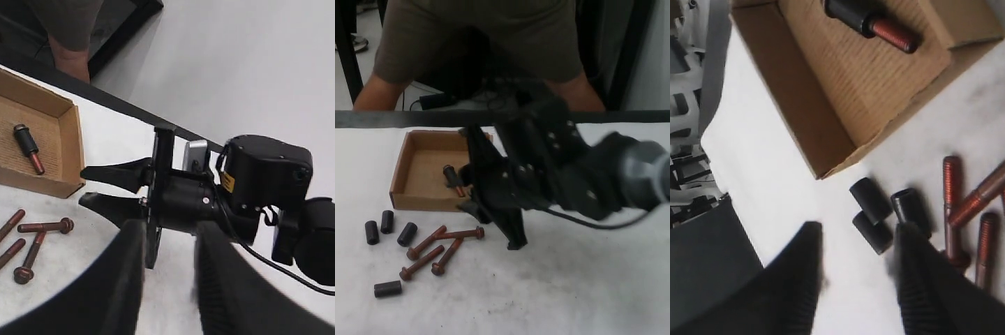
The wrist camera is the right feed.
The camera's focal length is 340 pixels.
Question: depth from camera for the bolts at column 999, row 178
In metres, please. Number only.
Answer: 0.156

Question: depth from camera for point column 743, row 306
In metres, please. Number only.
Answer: 0.071

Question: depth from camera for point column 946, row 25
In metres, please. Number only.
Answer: 0.123

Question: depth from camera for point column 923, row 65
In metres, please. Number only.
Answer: 0.183

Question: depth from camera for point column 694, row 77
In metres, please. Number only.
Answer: 1.806

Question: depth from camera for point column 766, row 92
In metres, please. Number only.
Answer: 0.362

